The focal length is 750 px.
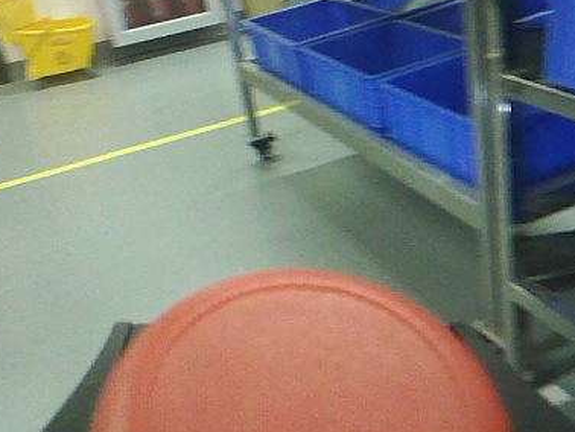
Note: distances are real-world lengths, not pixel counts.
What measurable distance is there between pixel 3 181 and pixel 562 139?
2315 mm

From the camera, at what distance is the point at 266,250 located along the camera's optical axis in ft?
7.38

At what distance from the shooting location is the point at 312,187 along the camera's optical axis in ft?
8.46

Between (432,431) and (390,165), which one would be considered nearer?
(432,431)

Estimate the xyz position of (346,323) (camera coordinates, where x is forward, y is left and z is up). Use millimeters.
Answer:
(90, -7, -13)

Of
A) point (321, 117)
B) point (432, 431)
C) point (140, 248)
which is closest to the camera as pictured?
point (432, 431)

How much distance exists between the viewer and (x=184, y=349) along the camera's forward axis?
0.09m

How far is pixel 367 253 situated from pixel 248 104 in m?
0.87

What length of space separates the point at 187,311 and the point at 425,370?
29mm

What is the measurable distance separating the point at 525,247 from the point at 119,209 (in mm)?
1622

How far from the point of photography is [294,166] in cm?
275.6

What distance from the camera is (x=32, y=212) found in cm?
274.6

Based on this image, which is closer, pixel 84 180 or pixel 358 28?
pixel 358 28

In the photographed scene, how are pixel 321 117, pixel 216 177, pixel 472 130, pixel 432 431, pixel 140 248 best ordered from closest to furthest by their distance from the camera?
1. pixel 432 431
2. pixel 472 130
3. pixel 321 117
4. pixel 140 248
5. pixel 216 177

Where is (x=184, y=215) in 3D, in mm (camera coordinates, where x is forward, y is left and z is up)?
(2537, 348, 3)

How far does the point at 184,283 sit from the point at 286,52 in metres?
0.76

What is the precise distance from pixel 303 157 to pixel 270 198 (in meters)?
0.34

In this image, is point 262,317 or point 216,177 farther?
point 216,177

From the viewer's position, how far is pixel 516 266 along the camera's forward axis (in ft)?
4.61

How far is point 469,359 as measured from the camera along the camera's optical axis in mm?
90

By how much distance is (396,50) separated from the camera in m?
2.26

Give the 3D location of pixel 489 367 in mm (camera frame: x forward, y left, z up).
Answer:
(93, -24, -18)

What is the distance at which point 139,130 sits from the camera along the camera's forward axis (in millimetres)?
3394
